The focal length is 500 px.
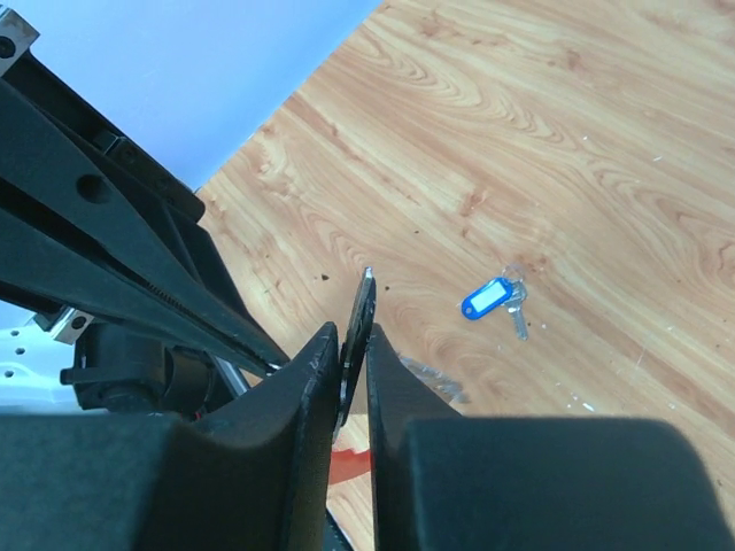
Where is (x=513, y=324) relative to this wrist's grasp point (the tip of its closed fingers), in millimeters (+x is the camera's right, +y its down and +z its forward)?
(127, 22, 263)

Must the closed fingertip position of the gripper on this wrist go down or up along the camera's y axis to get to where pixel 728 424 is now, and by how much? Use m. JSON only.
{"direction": "down", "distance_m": 0.080}

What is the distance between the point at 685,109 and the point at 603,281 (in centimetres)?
17.3

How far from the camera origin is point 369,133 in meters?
0.569

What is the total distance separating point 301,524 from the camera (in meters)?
0.080

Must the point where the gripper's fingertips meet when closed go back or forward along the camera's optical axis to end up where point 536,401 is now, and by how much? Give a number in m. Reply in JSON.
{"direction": "forward", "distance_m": 0.232}

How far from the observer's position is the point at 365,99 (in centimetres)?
59.4

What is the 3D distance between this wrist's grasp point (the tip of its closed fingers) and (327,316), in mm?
348

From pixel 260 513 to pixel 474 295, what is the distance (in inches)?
15.44

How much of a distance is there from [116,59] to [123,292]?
535 mm

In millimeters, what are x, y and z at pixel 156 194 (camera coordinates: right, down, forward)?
(-80, -31, 187)

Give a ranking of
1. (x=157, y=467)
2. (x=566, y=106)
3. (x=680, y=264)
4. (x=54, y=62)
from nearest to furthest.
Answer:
(x=157, y=467) < (x=680, y=264) < (x=566, y=106) < (x=54, y=62)

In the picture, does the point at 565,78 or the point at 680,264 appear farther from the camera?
the point at 565,78

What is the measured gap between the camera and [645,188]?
409mm

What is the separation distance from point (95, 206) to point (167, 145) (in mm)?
574

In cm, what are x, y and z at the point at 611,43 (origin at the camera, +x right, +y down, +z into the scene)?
(24.0, -22.8, 47.7)

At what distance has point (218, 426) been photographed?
75mm

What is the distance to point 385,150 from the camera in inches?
21.56

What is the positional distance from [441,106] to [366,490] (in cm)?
39.5

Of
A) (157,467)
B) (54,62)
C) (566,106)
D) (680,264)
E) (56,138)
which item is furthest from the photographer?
(54,62)

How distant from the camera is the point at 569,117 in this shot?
466 millimetres

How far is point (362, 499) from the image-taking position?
409 millimetres

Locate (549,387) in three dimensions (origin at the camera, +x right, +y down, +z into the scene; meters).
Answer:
(0.141, 0.087, 0.381)

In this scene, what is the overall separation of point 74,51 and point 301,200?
0.295 m

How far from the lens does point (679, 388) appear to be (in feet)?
1.129

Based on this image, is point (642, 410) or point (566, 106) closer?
point (642, 410)

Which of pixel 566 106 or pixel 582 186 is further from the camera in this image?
pixel 566 106
